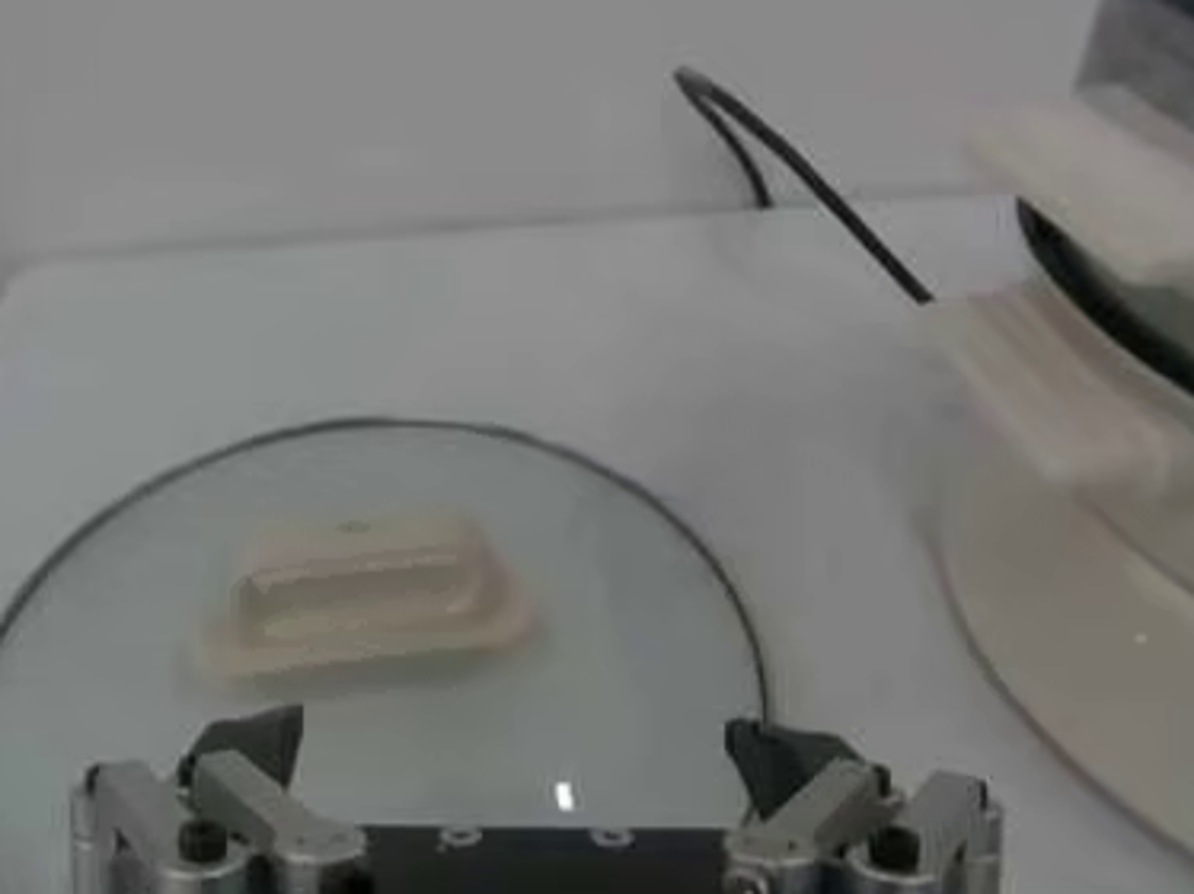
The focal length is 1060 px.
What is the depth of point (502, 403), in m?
0.49
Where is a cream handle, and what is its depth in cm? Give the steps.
Pixel: (362, 598)
Edges: (225, 606), (507, 573)
Apparent size = √((507 − 225)² + (606 − 573)²) = 284 px
True size ≈ 9.3 cm
Distance = focal length × true size / apparent size = 1060 × 9.3 / 284 = 34.7 cm
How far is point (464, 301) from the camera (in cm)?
55.8
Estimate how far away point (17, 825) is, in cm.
32.0
